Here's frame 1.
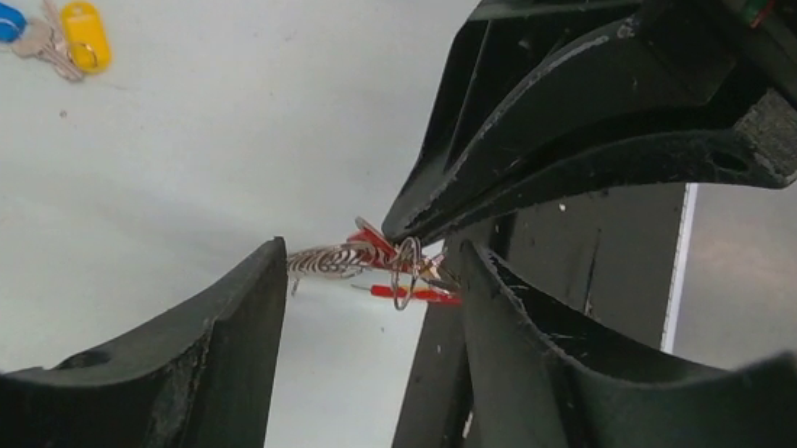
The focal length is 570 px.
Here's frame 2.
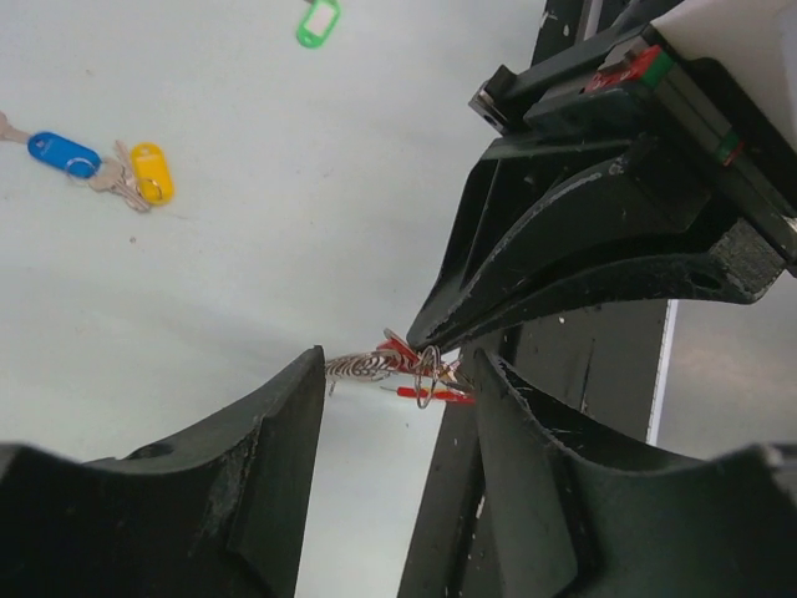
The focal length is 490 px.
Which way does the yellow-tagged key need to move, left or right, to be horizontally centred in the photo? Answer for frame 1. right
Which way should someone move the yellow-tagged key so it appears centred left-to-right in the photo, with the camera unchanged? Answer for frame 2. right
